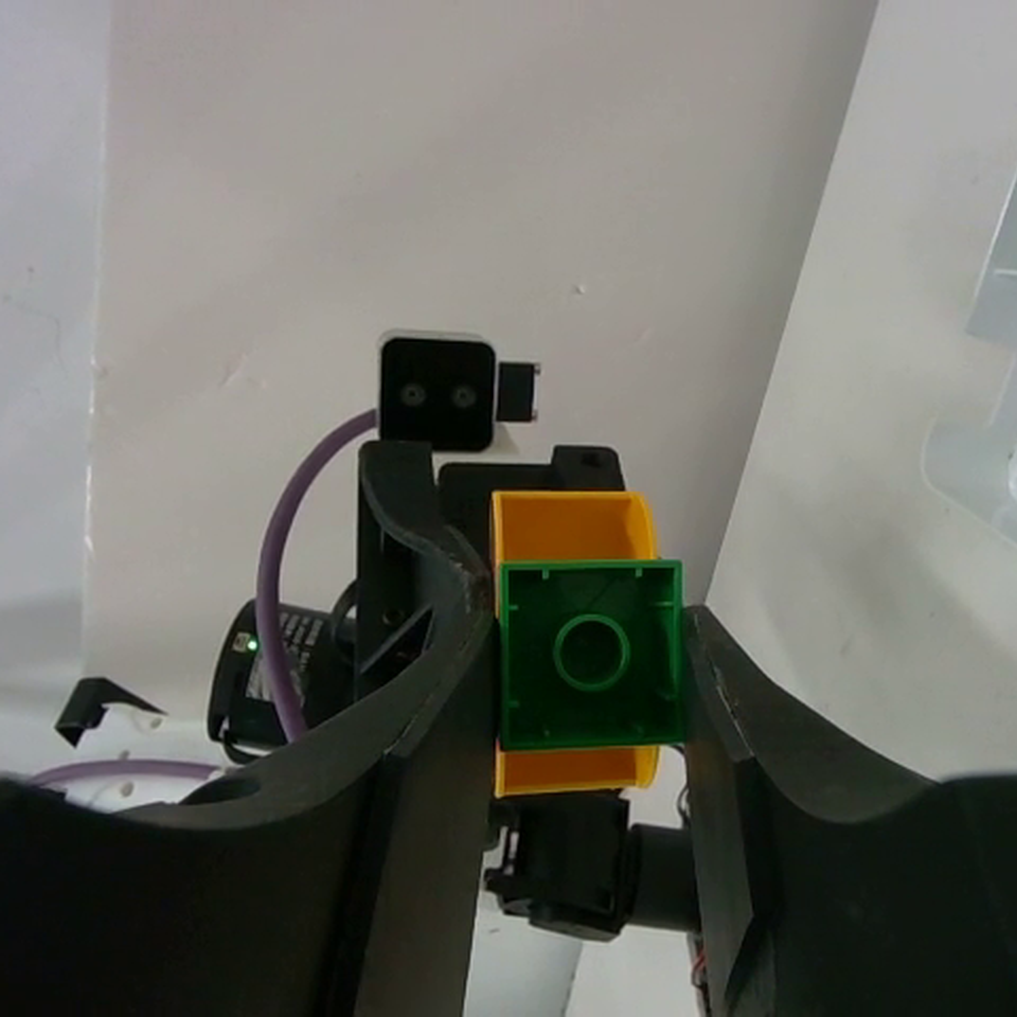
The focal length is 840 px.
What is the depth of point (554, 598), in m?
0.138
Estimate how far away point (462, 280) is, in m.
0.694
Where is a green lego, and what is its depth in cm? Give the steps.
Position in the image: (592, 657)
Edge pixels: (589, 563), (592, 747)
Span in pixels = √((592 − 589)² + (747 − 563)²) = 184 px
Physical span ≈ 3.0 cm
Distance from the camera = focal length × physical span / span in pixels = 840 × 3.0 / 184 = 13.7 cm
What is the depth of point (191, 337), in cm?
68.2
